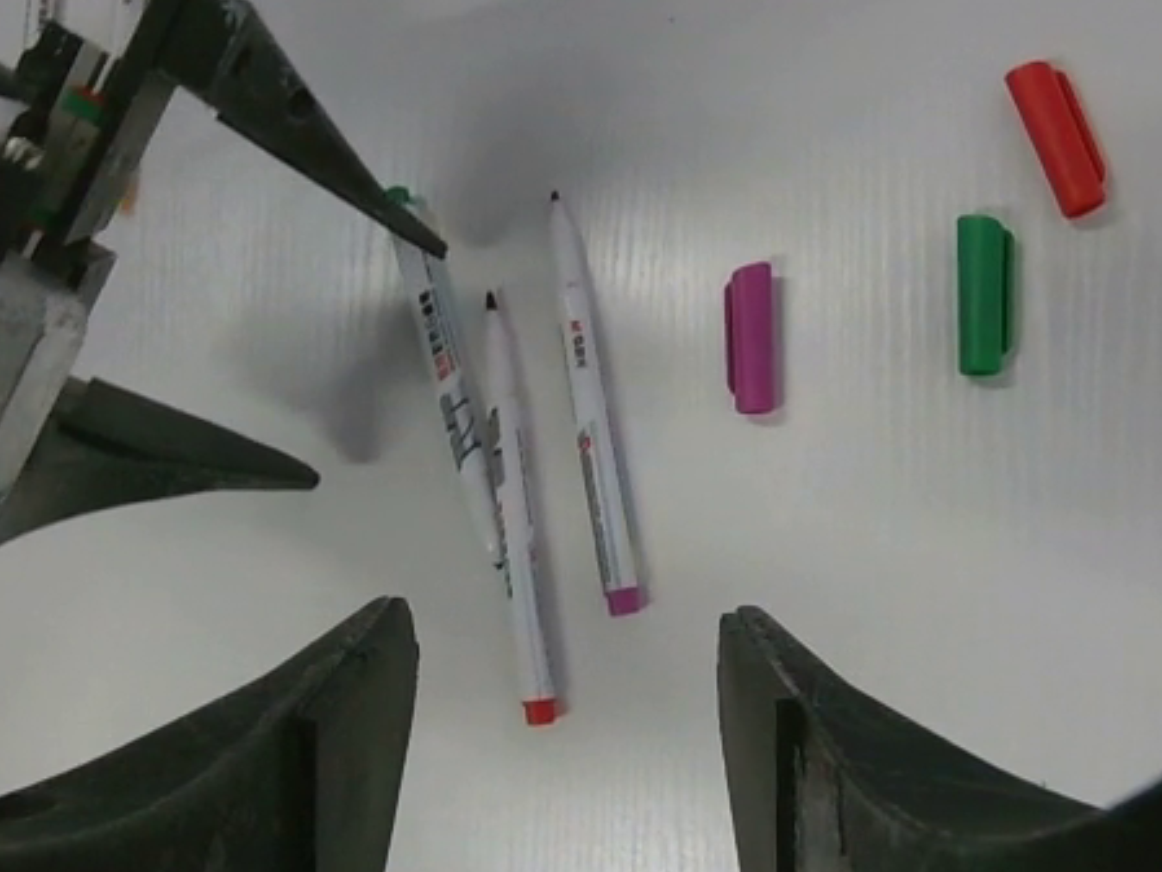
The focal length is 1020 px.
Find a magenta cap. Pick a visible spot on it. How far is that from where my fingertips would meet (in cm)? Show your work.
Where the fingertips would meet: pixel (583, 617), depth ≈ 14.9 cm
Magenta cap: pixel (749, 296), depth ≈ 28.7 cm
Ahead = object depth - fingertip depth = 28.7 - 14.9 = 13.8 cm
Right of the fingertips ≈ 4.4 cm
Down from the fingertips ≈ -7.5 cm
Straight-line distance = √(ahead² + right² + down²) = √(13.8² + 4.4² + (-7.5)²) = 16.3 cm
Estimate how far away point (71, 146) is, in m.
0.20
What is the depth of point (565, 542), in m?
0.31
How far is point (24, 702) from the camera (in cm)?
38.5
